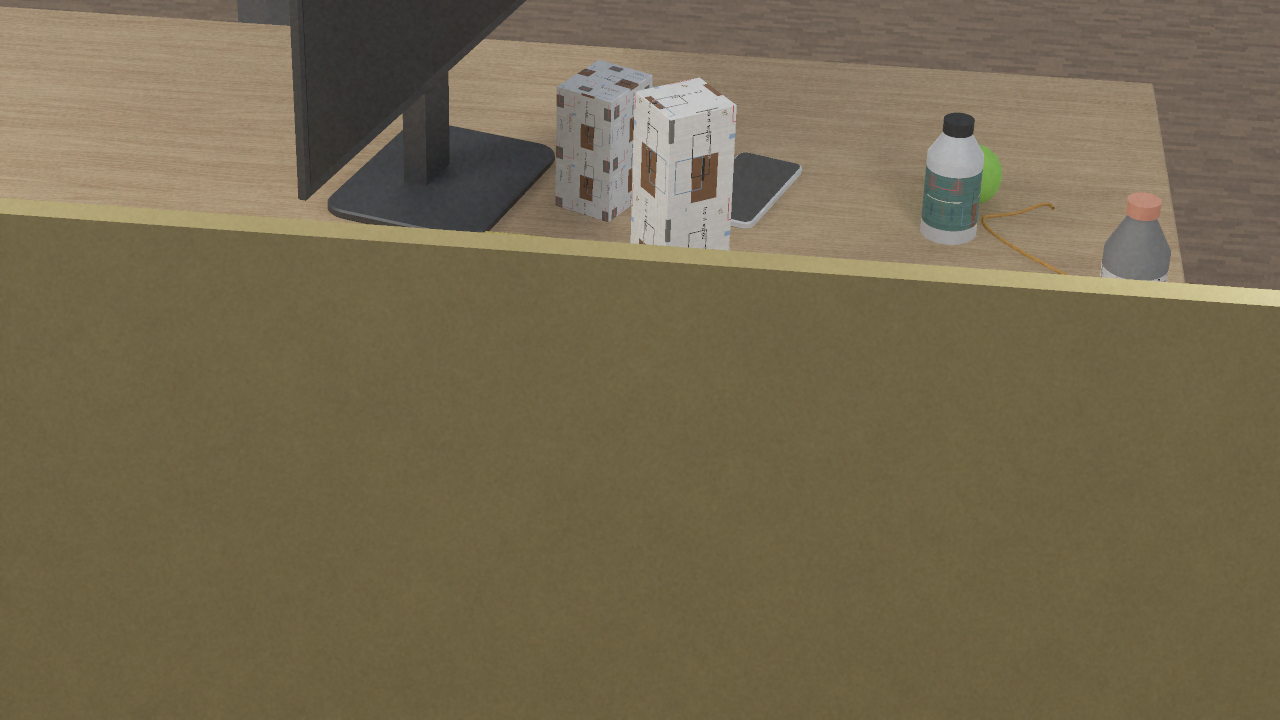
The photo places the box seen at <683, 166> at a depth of 2.31 metres.
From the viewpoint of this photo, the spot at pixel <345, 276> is 1.58 metres away.
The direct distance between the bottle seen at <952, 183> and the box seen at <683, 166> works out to 0.33 metres.
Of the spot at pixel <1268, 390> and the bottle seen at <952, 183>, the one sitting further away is the bottle seen at <952, 183>.
